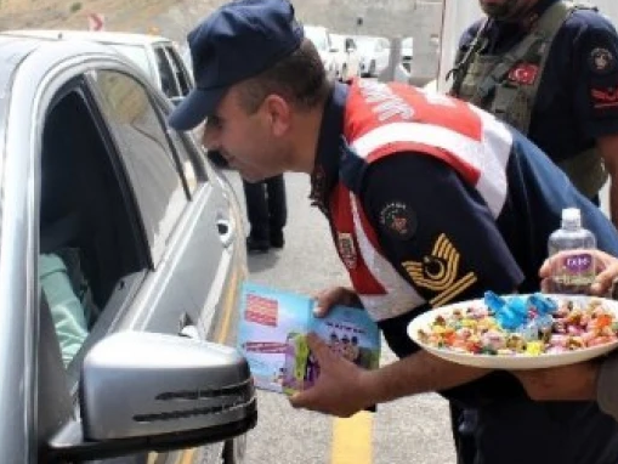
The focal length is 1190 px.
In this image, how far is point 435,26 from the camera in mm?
29745

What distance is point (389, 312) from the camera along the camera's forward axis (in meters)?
2.21

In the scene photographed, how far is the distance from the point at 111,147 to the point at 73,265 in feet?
1.02

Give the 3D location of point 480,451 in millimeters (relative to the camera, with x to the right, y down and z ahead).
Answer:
(336, 430, 2351)

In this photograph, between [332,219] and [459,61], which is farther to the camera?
[459,61]

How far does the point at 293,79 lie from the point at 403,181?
35cm

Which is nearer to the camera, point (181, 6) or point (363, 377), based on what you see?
point (363, 377)

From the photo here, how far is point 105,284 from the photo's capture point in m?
2.89

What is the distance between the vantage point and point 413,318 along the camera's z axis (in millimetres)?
2160

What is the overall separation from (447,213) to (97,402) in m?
0.65

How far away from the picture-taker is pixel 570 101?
370 cm

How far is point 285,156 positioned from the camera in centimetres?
229

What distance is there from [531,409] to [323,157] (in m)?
0.62

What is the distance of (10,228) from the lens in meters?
2.01

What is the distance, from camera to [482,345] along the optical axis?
6.03 feet

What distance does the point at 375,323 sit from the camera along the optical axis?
2.36 m

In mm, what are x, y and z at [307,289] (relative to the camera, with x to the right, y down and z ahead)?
(-8, 362, 7519)

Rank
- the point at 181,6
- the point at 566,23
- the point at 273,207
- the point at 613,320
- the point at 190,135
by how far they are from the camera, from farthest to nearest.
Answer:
the point at 181,6, the point at 273,207, the point at 190,135, the point at 566,23, the point at 613,320

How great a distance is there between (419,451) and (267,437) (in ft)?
2.06

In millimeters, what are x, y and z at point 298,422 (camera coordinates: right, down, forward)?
(-48, 822, 5182)

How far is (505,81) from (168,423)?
2.15m

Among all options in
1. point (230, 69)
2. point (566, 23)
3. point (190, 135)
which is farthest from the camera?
point (190, 135)

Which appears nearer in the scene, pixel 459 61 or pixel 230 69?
pixel 230 69
